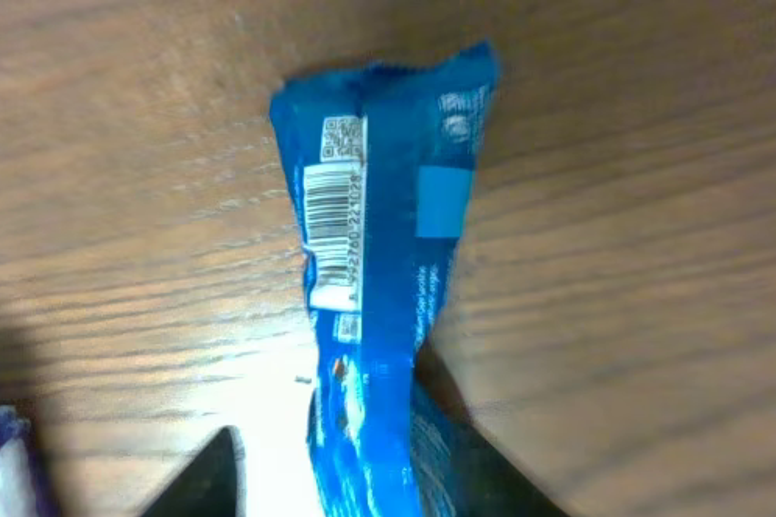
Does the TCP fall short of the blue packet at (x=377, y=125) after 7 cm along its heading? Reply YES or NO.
NO.

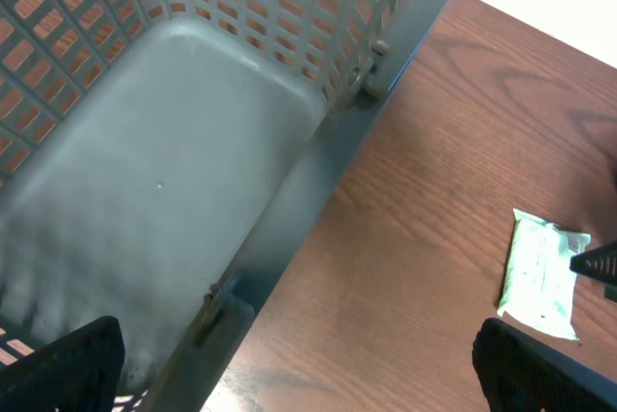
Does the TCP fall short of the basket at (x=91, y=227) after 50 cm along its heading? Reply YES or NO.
NO.

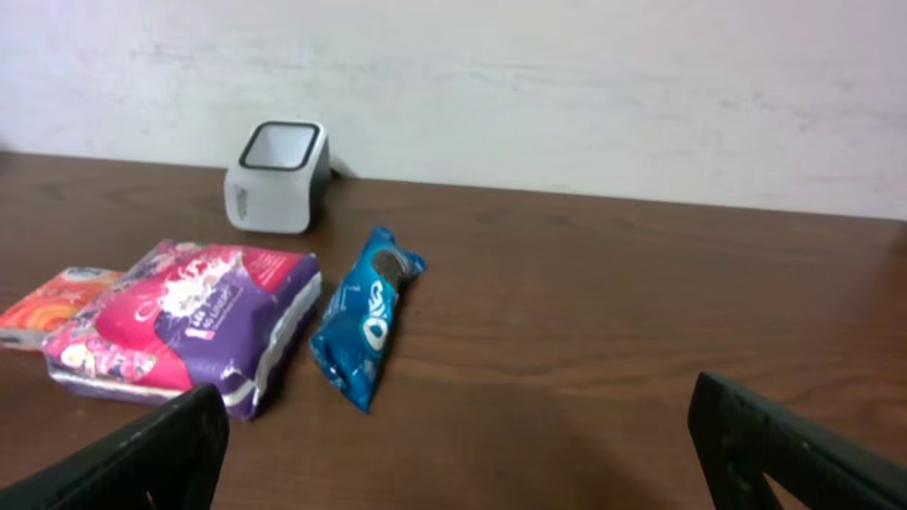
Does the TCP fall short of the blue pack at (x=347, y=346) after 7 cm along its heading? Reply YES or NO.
YES.

